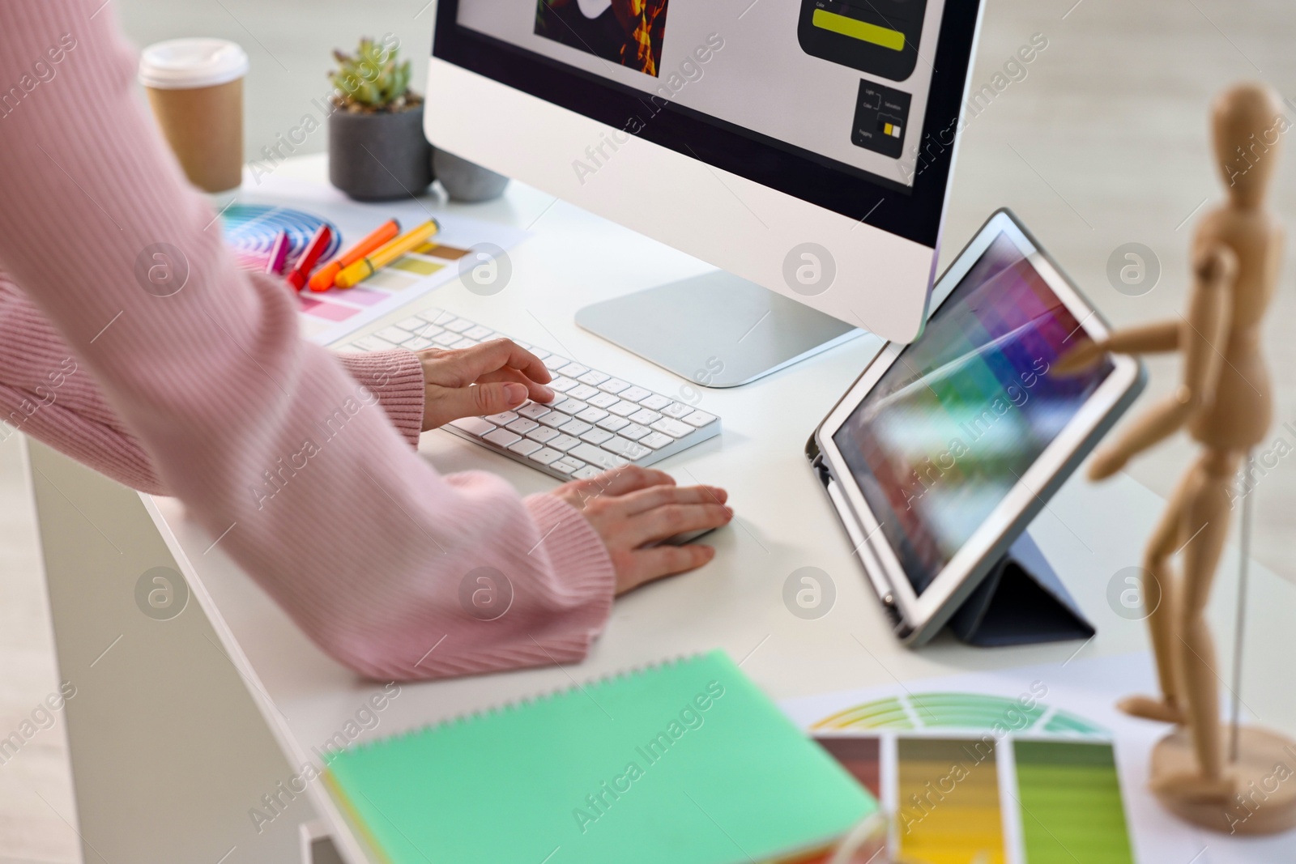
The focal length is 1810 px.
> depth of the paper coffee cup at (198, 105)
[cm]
152 cm
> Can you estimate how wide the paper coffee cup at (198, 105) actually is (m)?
0.08 m
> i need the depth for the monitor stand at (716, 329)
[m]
1.29 m
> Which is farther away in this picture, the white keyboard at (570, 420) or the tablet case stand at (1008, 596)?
The white keyboard
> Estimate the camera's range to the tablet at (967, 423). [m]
1.01 m
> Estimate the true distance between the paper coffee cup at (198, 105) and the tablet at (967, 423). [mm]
800 mm
